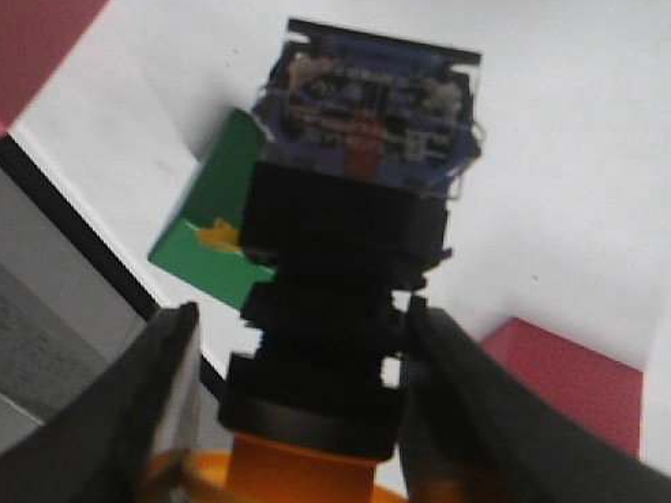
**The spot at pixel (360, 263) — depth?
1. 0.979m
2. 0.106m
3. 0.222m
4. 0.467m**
2. 0.106m

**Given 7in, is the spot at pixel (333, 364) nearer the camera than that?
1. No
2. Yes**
2. Yes

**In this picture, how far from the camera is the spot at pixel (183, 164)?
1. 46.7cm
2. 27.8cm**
2. 27.8cm

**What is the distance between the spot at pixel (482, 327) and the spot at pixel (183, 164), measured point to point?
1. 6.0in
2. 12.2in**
1. 6.0in

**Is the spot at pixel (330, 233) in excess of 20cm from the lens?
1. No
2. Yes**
1. No

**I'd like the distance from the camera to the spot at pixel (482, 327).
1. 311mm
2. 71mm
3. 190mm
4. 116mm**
1. 311mm

